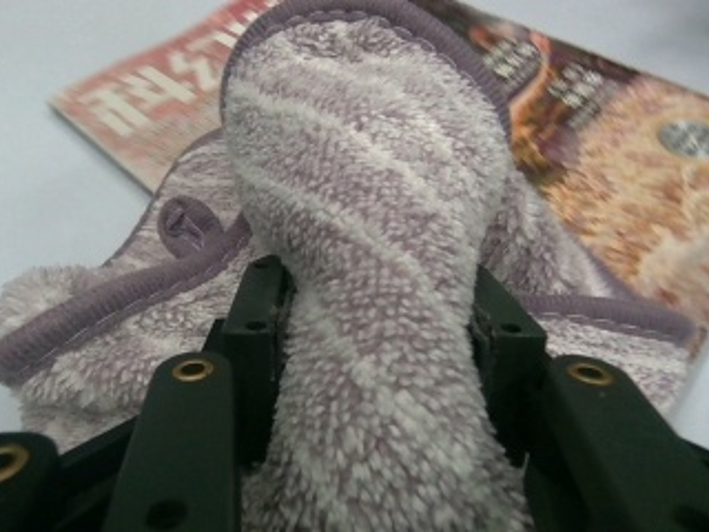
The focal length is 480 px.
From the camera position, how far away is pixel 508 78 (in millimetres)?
225

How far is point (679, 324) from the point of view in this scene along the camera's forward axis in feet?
0.341

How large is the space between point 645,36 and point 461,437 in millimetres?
282

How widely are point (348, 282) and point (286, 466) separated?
0.100ft

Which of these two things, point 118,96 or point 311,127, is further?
point 118,96

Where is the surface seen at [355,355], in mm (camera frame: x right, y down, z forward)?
(0, 14, 73)

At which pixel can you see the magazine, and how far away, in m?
(643,189), 0.186 m

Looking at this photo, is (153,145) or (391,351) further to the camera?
(153,145)

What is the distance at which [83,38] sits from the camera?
0.260 m

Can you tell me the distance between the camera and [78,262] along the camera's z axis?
165 millimetres

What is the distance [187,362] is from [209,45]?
220 millimetres

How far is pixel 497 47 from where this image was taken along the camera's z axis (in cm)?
23.7

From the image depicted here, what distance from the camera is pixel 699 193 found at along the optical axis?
0.185 m

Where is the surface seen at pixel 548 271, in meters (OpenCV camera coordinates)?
(0.047, 0.001, 0.121)

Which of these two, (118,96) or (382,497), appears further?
(118,96)

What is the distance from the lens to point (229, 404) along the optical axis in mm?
60

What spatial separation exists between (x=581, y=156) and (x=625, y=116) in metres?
0.034

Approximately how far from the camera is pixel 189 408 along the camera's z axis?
5.8 cm
